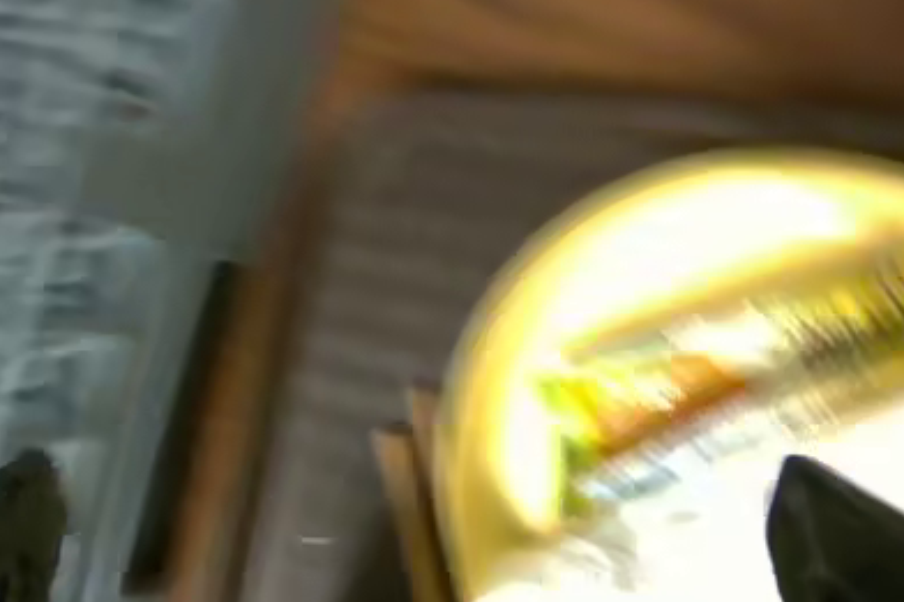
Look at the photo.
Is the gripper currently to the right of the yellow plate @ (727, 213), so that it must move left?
nope
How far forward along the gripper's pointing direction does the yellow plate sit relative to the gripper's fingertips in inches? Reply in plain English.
Something like 5.2 in.
